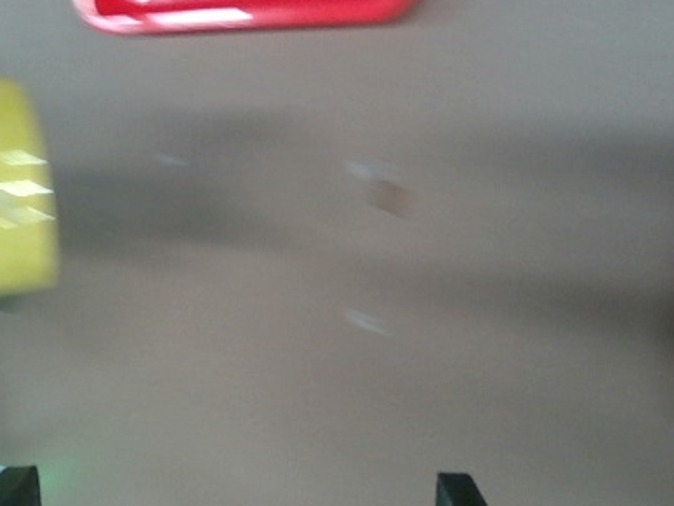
Along the viewing direction, how far away is the point at column 641, row 452?
(A) 50 cm
(B) 81 cm
-> (A) 50 cm
How far from the camera would you say the point at column 65, row 253 is?
(A) 75 cm
(B) 38 cm
-> (A) 75 cm
How far into the scene is the point at column 108, row 275, counting from the camera?
(A) 72 cm
(B) 36 cm
-> (A) 72 cm
Range to the point at column 303, row 402?
(A) 64 cm
(B) 41 cm
-> (A) 64 cm
Depth of the point at column 389, row 126 from the viewer?
(A) 24 cm
(B) 52 cm
-> (B) 52 cm
Find the distance between the point at column 450, row 61 and the camera.
(A) 7 cm
(B) 26 cm
(C) 13 cm
(D) 48 cm
-> (D) 48 cm
I want to know how far the point at column 311, row 84 is from the camera.
(A) 31 cm
(B) 54 cm
-> (B) 54 cm
Could you work out the distance between the point at column 641, row 452 and the point at column 303, row 402?
(A) 18 cm
(B) 29 cm
(C) 11 cm
-> (B) 29 cm
